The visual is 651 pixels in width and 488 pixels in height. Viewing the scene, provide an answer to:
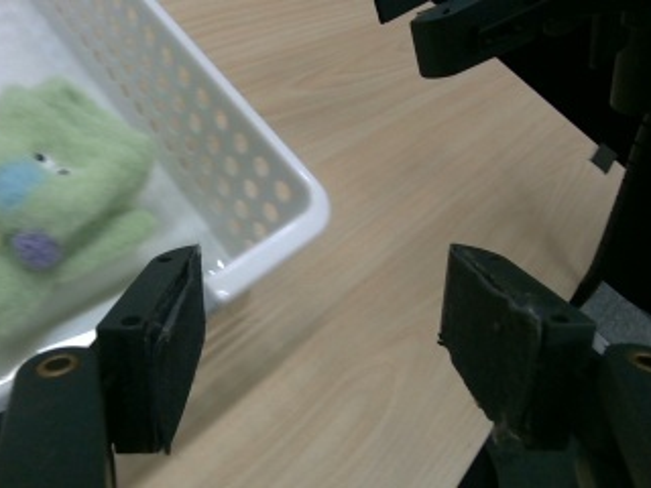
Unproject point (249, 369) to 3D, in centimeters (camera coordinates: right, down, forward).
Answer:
(-3.8, 6.2, 21.6)

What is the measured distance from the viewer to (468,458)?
0.239m

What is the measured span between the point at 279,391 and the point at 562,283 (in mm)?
241

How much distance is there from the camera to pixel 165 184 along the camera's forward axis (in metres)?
0.250

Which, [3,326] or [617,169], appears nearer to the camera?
[3,326]

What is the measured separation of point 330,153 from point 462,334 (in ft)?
0.801

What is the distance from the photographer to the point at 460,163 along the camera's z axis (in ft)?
1.230

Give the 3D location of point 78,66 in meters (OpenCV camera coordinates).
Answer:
(-0.158, -0.114, 0.269)

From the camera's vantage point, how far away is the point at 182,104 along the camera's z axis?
217 millimetres

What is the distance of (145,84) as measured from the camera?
0.762 feet

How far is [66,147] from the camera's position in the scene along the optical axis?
18.5 cm

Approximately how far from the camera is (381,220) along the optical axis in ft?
1.002

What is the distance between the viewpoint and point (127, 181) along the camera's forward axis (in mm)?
191

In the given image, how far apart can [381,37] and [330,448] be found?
1.238ft

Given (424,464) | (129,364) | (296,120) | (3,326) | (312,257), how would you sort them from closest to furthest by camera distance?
(129,364)
(3,326)
(424,464)
(312,257)
(296,120)

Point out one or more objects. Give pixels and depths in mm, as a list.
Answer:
- toy (13, 230): 162 mm

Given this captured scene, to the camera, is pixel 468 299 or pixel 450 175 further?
pixel 450 175

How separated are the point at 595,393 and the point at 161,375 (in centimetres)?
6.7
